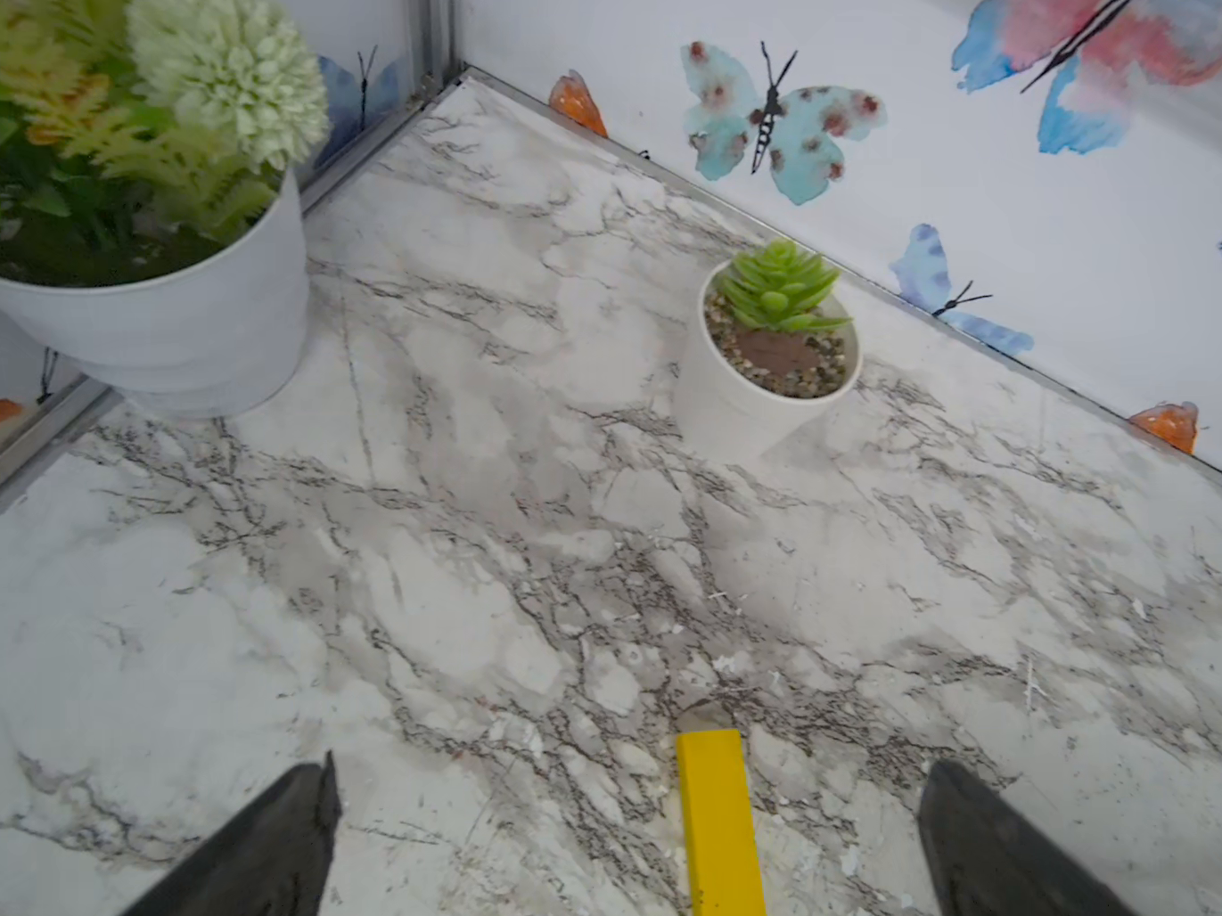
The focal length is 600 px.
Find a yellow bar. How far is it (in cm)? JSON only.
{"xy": [719, 847], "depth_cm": 26.7}
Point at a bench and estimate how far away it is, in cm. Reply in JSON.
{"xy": [400, 551], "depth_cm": 30.8}
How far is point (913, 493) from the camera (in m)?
0.39
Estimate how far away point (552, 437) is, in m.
0.35
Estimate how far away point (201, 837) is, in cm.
24.4
